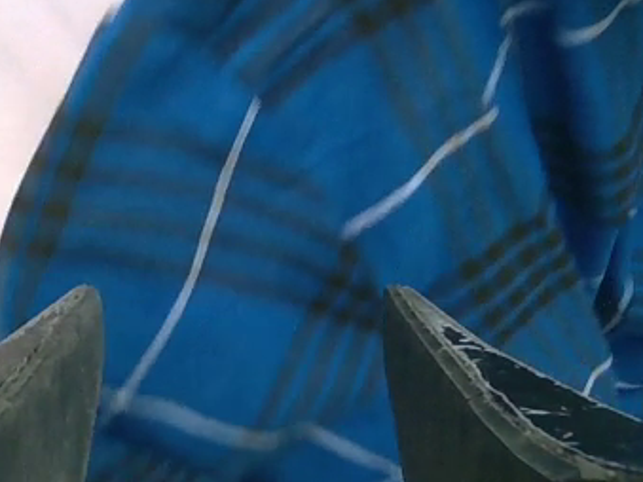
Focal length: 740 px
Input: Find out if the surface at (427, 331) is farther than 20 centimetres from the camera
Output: no
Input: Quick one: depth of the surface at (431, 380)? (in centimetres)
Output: Approximately 11.2 centimetres.
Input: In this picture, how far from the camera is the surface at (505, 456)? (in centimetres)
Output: It's 8.1 centimetres away.
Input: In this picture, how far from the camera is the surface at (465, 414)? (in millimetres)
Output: 96 millimetres.
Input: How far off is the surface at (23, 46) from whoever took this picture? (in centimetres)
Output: It's roughly 72.7 centimetres from the lens.
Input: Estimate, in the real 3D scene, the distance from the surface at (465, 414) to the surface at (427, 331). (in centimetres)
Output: approx 2.5 centimetres
